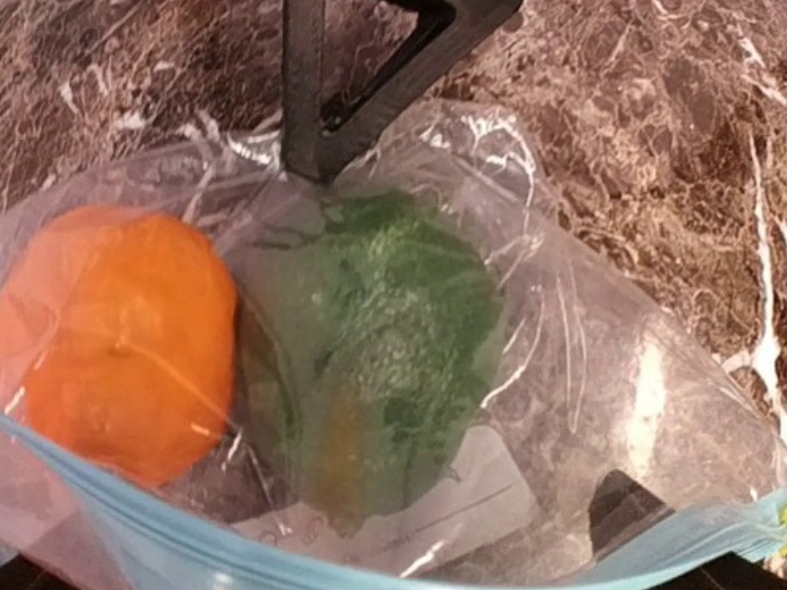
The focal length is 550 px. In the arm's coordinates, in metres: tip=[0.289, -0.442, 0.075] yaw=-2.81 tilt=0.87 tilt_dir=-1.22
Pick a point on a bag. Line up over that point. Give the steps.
Bag: at (462, 454)
Spot straight below the gripper: (372, 500)
Gap right in the picture: about 0.026 m
Gap up in the picture: about 0.012 m
Picture right, in the arm's axes = (cos(yaw), sin(yaw)) = (cos(-2.81), sin(-2.81)) = (-0.946, -0.326)
Picture up, in the arm's axes = (-sin(yaw), cos(yaw)) = (0.326, -0.946)
Move = gap right * picture right + gap up * picture up = 0.026 * (-0.946, -0.326) + 0.012 * (0.326, -0.946) = (-0.021, -0.020) m
Goal = tip + move = (0.289, -0.442) + (-0.021, -0.020) = (0.268, -0.462) m
Distance to move = sqrt((-0.021)^2 + (-0.020)^2) = 0.029 m
Lined up already (within 0.02 m)? 0.029 >= 0.02, so no
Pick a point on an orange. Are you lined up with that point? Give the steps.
Orange: at (110, 335)
Spot straight below the gripper: (372, 500)
Gap right in the picture: about -0.064 m
Gap up in the picture: about 0.038 m
Picture right, in the arm's axes = (cos(yaw), sin(yaw)) = (cos(-2.81), sin(-2.81)) = (-0.946, -0.326)
Picture up, in the arm's axes = (-sin(yaw), cos(yaw)) = (0.326, -0.946)
Move = gap right * picture right + gap up * picture up = -0.064 * (-0.946, -0.326) + 0.038 * (0.326, -0.946) = (0.073, -0.015) m
Goal = tip + move = (0.289, -0.442) + (0.073, -0.015) = (0.362, -0.457) m
Distance to move = sqrt(0.073^2 + (-0.015)^2) = 0.075 m
Lined up (within 0.02 m)? 0.075 >= 0.02, so no
